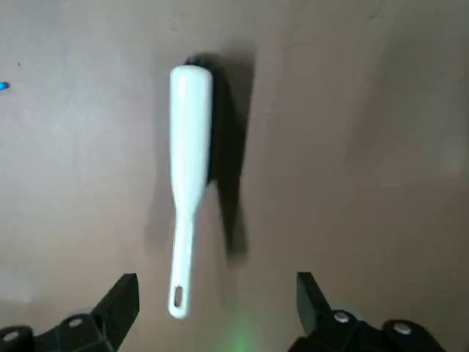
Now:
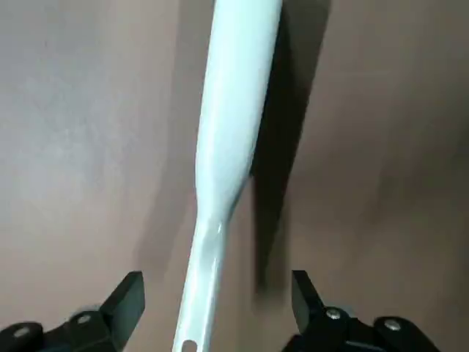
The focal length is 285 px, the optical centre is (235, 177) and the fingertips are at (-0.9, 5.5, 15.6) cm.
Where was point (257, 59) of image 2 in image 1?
[200, 127]
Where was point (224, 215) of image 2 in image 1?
[193, 218]
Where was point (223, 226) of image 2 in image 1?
[193, 225]
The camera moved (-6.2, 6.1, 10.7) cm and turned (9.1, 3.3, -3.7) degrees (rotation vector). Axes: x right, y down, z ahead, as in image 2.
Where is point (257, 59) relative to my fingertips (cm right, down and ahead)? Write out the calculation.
Same point in image 1: (200, 127)
Lens distortion: small
Without the rotation = (200, 127) rotated by (-9.1, -3.3, 3.7) degrees = (186, 170)
Disparity in y = 170 - 59 = 111 px
Pixels from centre = 170 - 177 = -7 px
Depth = (focal length * move down - pixels from centre * move ahead) / disparity = (285 * 6.1 - (-7) * 10.7) / 111 = (1738.5 - (-74.9)) / 111 = 1813.4 / 111 = 16.3 cm
Right of the camera = (x - centre x) * depth / focal length = (257 - 235) * 16.3 / 285 = 1.3 cm
Down from the camera = (y - centre y) * depth / focal length = (59 - 177) * 16.3 / 285 = -6.7 cm
From the fingertips = (right, down, depth) - fingertips = (1.3, -6.7, 16.3) - (-0.9, 5.5, 15.6) = (2.2, -12.2, 0.7) cm
If I closed now, would that point be between the fingertips? no
